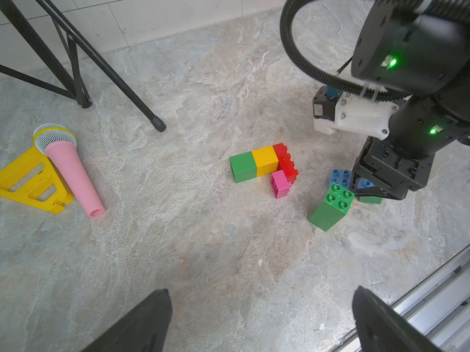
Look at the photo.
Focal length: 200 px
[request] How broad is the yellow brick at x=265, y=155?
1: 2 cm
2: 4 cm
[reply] 2
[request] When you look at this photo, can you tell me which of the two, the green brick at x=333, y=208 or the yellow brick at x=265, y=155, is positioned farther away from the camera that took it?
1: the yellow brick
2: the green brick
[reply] 1
